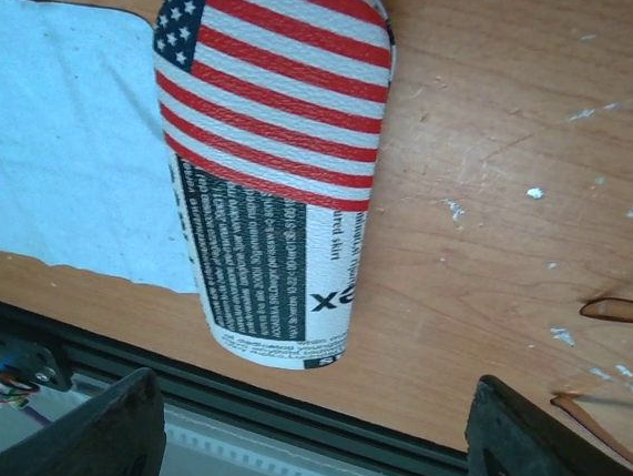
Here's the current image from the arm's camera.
Operator: Okay, the surface at (441,412) versus the case at (273,165): which one's closer to the camera? Answer in JSON.
Robot: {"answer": "case at (273,165)"}
Operator: Which one is farther, camera-wise: the surface at (390,157) or the cloth at (57,143)? Answer in JSON.
Robot: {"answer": "cloth at (57,143)"}
Operator: Give me the range from the camera to the surface at (445,414). (Unit: inches) A rough figure will do. Answer in JSON.
Robot: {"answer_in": 10}
Operator: How long would a straight line from the surface at (621,232) to the cloth at (57,143) be (inches)? A rough figure will do. Answer in JSON.
Robot: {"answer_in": 8}
Operator: What is the direct line distance between the case at (273,165) and the surface at (97,322) (inches)? A rough figure will do. Answer in JSON.
Robot: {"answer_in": 8}
Operator: Which is nearer in depth, the surface at (621,232) or the surface at (478,303)? Answer in JSON.
Robot: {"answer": "surface at (621,232)"}
Operator: Distance of the surface at (445,414) relative to the surface at (478,303) (inches)? A rough figure will do. Answer in JSON.
Robot: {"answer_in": 4}
